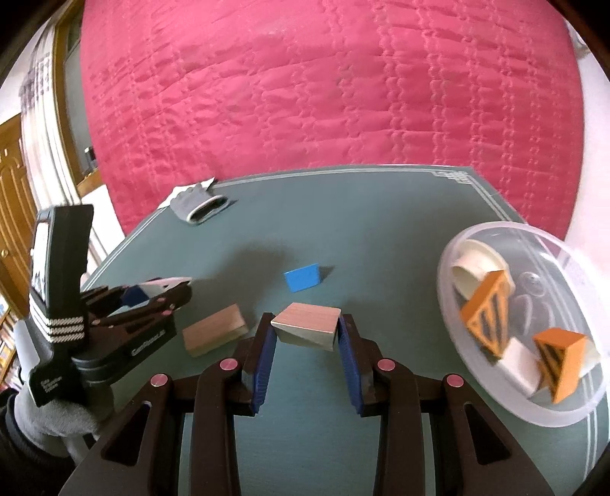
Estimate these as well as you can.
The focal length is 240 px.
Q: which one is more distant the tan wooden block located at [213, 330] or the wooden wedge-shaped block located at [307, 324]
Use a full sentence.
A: Between the tan wooden block located at [213, 330] and the wooden wedge-shaped block located at [307, 324], the more distant from the lens is the tan wooden block.
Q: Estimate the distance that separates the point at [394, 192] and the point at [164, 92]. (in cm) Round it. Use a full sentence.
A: The distance separating the point at [394, 192] and the point at [164, 92] is roughly 64 cm.
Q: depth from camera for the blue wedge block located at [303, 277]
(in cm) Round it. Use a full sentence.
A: In camera coordinates, the blue wedge block located at [303, 277] has a depth of 22 cm.
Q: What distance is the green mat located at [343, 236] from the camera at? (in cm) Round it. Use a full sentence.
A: The depth of the green mat located at [343, 236] is 28 cm.
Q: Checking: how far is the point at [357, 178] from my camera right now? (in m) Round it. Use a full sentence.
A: The range from the camera to the point at [357, 178] is 0.42 m.
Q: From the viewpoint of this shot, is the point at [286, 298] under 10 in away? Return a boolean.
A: true
